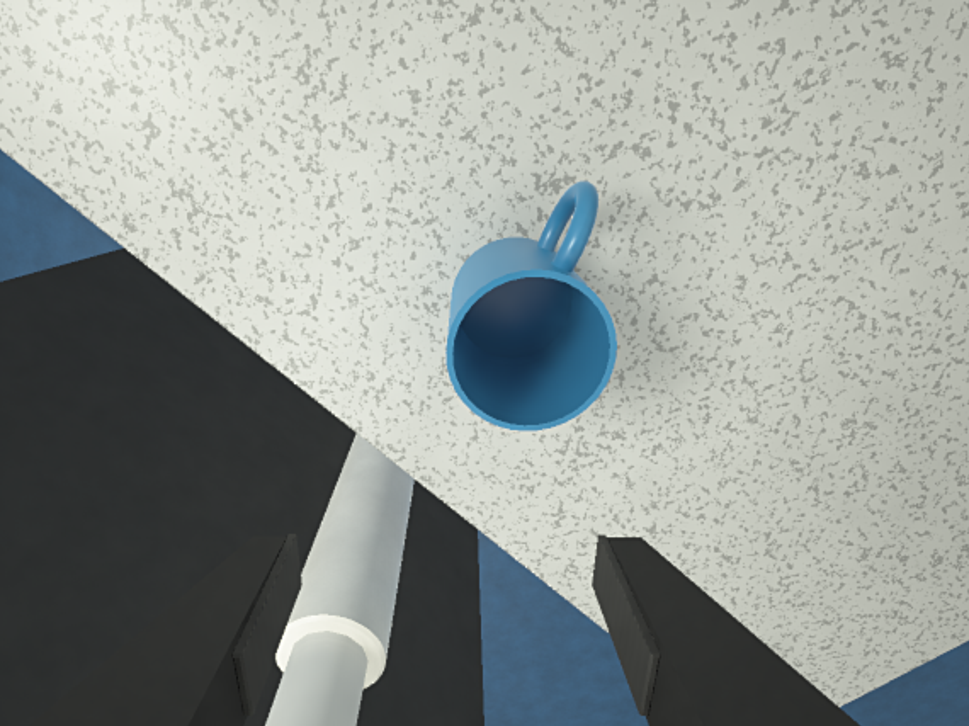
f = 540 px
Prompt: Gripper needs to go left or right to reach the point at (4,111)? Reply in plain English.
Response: That's left.

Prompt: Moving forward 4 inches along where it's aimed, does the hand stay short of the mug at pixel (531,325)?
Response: Yep

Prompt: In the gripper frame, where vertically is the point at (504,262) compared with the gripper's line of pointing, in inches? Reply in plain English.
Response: I'd say 1.8 inches up.

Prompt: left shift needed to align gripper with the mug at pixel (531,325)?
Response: Nope

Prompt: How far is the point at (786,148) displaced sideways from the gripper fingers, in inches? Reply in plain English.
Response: Something like 7.1 inches right.

